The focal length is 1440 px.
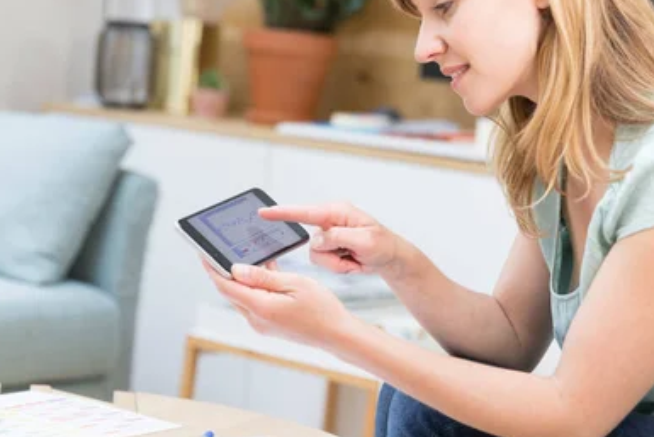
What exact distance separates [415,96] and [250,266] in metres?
2.12

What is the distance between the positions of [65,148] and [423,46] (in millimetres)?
1424

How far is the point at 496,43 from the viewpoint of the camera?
5.04 feet

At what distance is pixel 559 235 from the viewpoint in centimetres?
167

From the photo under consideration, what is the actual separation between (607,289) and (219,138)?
6.60ft

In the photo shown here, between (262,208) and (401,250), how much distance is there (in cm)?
20

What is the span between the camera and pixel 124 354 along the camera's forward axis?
2863 mm

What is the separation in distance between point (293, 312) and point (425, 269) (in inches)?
14.5

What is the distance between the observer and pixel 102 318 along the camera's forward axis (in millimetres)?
2788

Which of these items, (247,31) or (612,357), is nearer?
(612,357)

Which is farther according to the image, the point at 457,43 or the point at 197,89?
the point at 197,89

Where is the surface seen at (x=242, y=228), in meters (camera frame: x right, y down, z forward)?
(-0.10, 0.01, 1.62)

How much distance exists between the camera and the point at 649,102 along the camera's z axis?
59.0 inches

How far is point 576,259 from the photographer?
1.66 metres

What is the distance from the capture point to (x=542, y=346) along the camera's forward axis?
72.7 inches

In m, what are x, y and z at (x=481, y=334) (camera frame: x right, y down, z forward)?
(0.19, 0.14, 1.79)

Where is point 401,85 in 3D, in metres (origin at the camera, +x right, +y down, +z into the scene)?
(0.19, -0.33, 3.59)

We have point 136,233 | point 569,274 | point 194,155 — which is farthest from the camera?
point 194,155

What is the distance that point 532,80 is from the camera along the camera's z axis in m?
1.58

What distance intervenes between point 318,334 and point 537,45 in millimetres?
392

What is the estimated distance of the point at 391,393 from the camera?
167 cm

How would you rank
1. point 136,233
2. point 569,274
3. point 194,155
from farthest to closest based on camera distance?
point 194,155 → point 136,233 → point 569,274

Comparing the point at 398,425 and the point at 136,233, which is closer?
the point at 398,425
